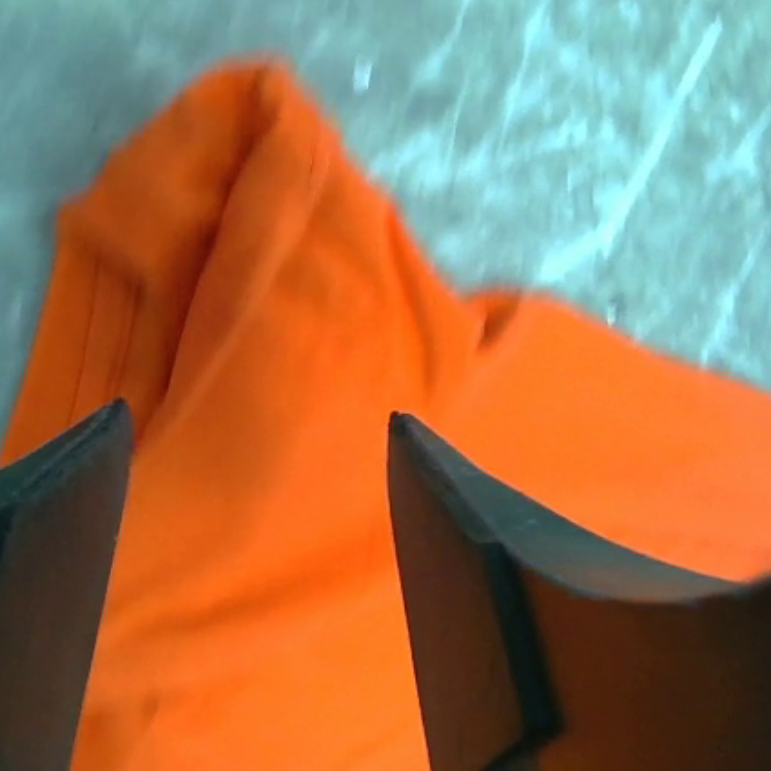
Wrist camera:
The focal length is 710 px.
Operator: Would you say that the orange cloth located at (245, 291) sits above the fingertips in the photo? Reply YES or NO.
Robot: YES
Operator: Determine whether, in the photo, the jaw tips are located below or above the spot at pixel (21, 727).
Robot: above
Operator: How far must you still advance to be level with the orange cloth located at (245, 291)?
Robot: around 0.066m
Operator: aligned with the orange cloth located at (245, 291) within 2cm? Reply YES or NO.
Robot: NO
